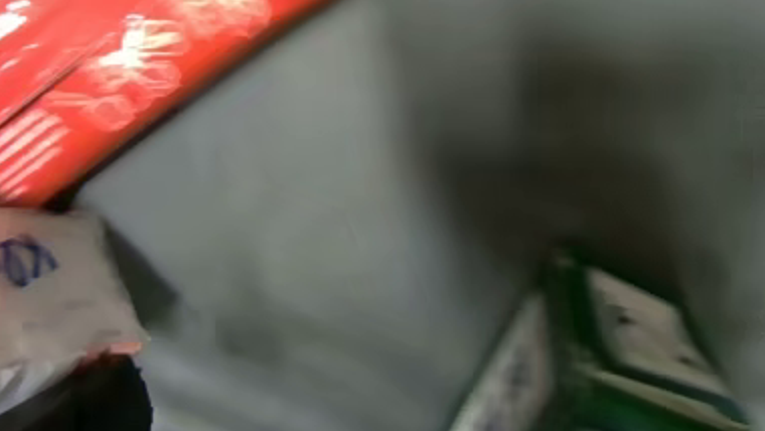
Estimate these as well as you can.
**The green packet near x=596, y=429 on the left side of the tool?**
no

